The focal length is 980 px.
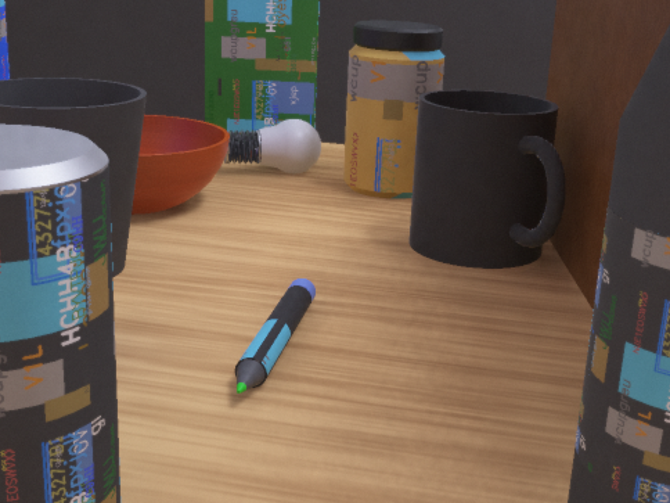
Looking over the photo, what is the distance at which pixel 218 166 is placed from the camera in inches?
25.11

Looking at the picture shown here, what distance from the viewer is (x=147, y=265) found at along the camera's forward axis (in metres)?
0.544

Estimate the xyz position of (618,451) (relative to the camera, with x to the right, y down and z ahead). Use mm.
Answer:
(78, 55, 264)

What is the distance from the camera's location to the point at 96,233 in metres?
0.268

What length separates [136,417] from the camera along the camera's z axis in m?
0.379

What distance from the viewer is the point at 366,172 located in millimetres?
690

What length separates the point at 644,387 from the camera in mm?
254

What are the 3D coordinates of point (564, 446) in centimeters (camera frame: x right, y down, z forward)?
(8.8, 7.5, 36.9)

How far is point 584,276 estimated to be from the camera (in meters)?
0.526

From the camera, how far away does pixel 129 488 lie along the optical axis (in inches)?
13.10

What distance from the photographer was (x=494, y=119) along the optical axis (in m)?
0.534
